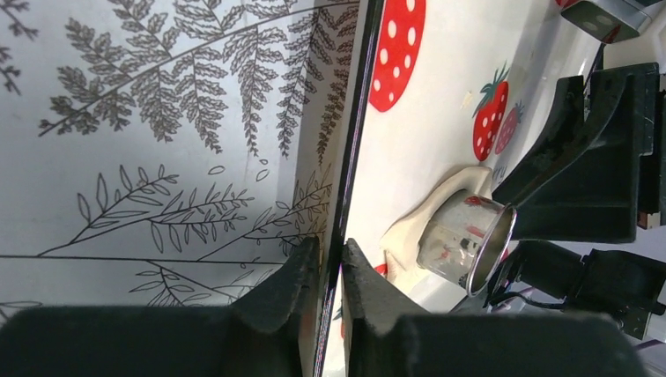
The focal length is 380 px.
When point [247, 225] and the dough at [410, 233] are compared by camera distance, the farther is the dough at [410, 233].
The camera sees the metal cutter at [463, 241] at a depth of twenty-one centimetres.
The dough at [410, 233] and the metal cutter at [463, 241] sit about three centimetres from each other.
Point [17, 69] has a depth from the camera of seven centimetres.
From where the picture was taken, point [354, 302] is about eight centimetres away.
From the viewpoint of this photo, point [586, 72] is thirty-seven centimetres away.
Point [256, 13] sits ten centimetres from the camera.
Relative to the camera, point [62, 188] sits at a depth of eight centimetres.
